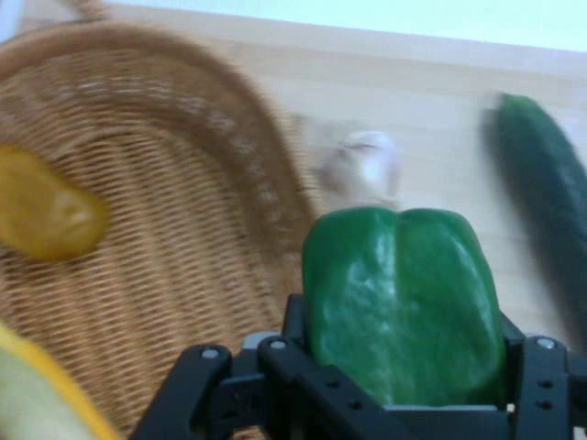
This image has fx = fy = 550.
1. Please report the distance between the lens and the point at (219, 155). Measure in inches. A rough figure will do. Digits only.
15
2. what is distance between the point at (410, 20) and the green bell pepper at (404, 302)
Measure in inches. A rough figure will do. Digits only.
13
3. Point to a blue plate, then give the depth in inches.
Not in view.
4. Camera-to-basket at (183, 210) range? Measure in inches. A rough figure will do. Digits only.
15
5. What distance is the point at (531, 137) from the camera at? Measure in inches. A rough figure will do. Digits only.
14
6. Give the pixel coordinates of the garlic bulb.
(363, 165)
